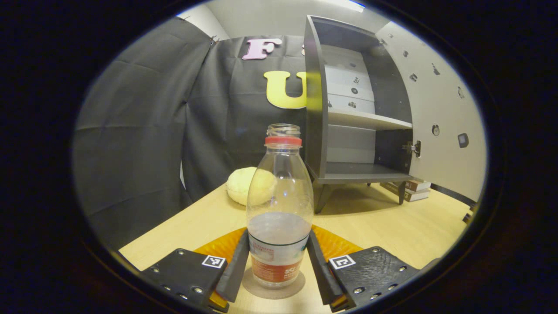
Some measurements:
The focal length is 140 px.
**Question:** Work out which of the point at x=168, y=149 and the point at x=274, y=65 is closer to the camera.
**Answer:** The point at x=168, y=149

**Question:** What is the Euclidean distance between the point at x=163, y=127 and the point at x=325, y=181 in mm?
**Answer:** 822 millimetres

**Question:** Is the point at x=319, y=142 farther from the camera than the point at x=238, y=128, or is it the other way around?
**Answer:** The point at x=238, y=128

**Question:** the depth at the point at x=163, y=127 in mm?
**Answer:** 554 millimetres

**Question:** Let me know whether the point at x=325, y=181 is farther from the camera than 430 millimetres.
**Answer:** No

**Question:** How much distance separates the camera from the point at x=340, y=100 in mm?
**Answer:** 599 millimetres

